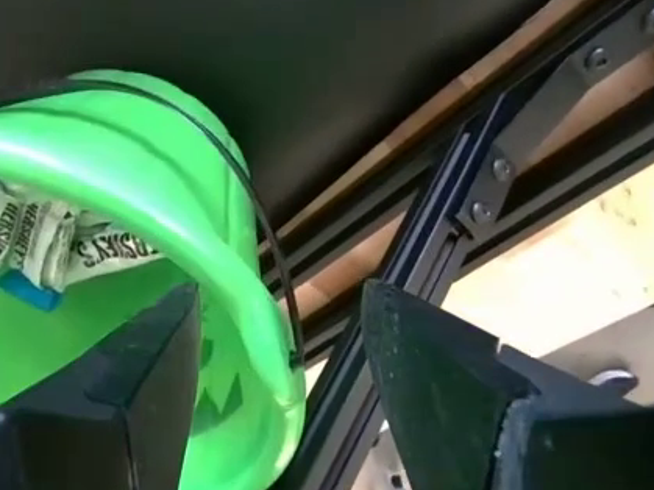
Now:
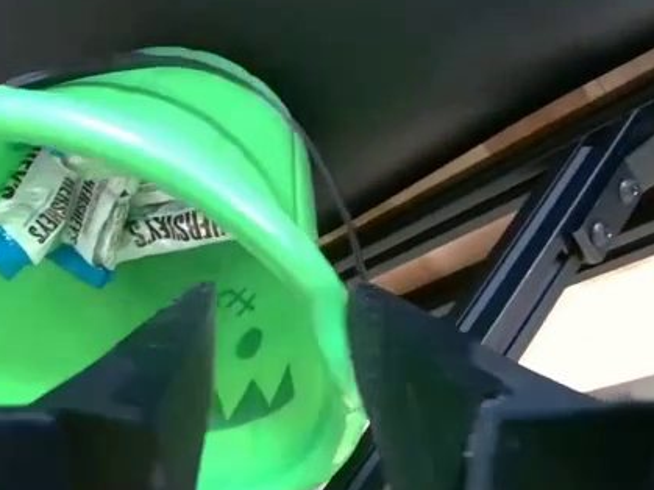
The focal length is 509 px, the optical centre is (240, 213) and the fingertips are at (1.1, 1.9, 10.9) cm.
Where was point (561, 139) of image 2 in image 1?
[445, 130]
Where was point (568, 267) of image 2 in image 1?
[459, 247]
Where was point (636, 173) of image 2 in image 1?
[505, 153]
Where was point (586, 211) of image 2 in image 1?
[465, 193]
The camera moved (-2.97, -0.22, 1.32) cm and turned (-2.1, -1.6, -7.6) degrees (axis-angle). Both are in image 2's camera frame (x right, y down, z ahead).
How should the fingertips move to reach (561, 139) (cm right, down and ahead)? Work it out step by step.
In image 1: (445, 130)
Lens distortion: small
Corrected for the turn = (445, 130) rotated by (2.1, 1.6, 7.6) degrees = (474, 139)
Parallax in x = 474 - 561 = -87 px
Pixels from centre = 474 - 240 = 234 px
Depth = (focal length · move right - pixels from centre · move ahead) / parallax = (509 · (-2.97) - 234 · 1.32) / (-87) = (-1511.73 - 308.88) / (-87) = -1820.61 / (-87) = 20.9 cm
Right of the camera = (x - centre x) · depth / focal length = (561 - 240) · 20.9 / 509 = 13.2 cm
Down from the camera = (y - centre y) · depth / focal length = (139 - 213) · 20.9 / 509 = -3.0 cm
Offset = (right, down, depth) - fingertips = (13.2, -3.0, 20.9) - (1.1, 1.9, 10.9) = (12.1, -4.9, 10.0) cm
Is that point where the fingertips would close? no
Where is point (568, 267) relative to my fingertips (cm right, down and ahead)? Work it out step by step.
In image 1: (459, 247)
Lens distortion: small
Corrected for the turn = (459, 247) rotated by (2.1, 1.6, 7.6) degrees = (470, 259)
Parallax in x = 470 - 568 = -98 px
Pixels from centre = 470 - 240 = 230 px
Depth = (focal length · move right - pixels from centre · move ahead) / parallax = (509 · (-2.97) - 230 · 1.32) / (-98) = (-1511.73 - 303.6) / (-98) = -1815.33 / (-98) = 18.5 cm
Right of the camera ≈ 12.1 cm
Down from the camera ≈ 2.0 cm
Offset = (right, down, depth) - fingertips = (12.1, 2.0, 18.5) - (1.1, 1.9, 10.9) = (11.0, 0.1, 7.6) cm
Is that point where the fingertips would close? no
